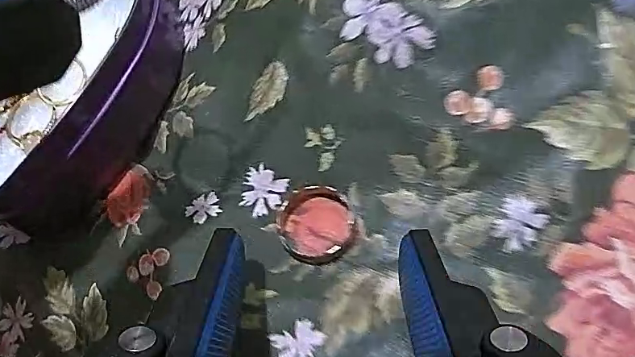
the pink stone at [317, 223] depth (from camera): 5.4 in
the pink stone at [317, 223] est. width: 0.8 in
